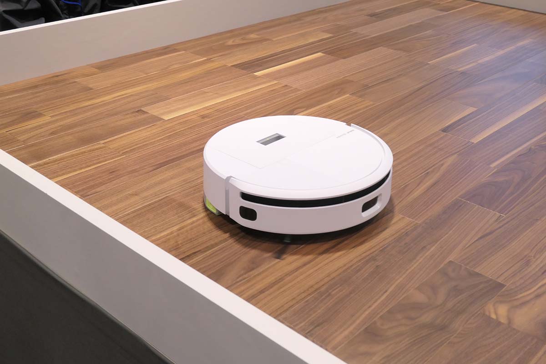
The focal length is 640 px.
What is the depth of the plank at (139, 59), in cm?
200.8
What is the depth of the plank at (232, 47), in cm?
214.7
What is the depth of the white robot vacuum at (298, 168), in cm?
122.8
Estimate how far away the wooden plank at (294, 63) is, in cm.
196.5
